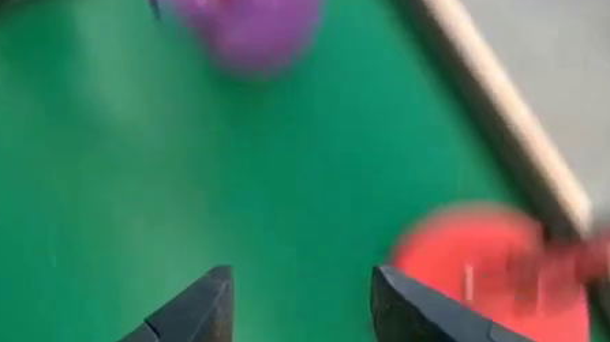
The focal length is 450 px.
Prompt: Estimate the sideways and vertical offset of the purple bucket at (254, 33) from the gripper's line of sight. (in inches) Answer in JSON. Count left and down as positive.
Response: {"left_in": 0.9, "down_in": -2.6}

Prompt: The purple bucket — how far ahead of the fingertips along the approach axis, in inches? Answer in JSON.
Response: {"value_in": 9.3}

